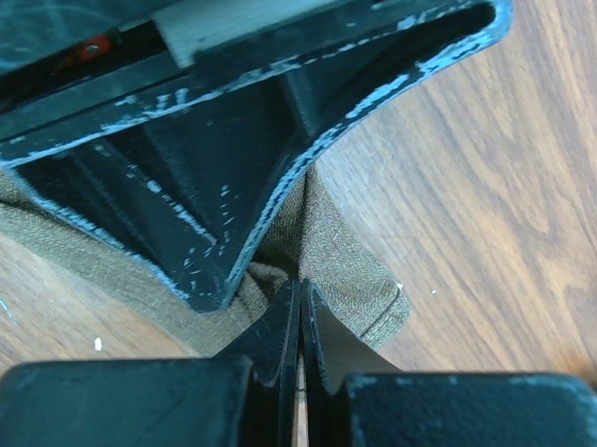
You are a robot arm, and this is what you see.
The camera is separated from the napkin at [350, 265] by 7.2 in.
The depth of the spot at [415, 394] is 1.2 in.
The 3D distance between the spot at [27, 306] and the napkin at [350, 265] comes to 5.3 in.
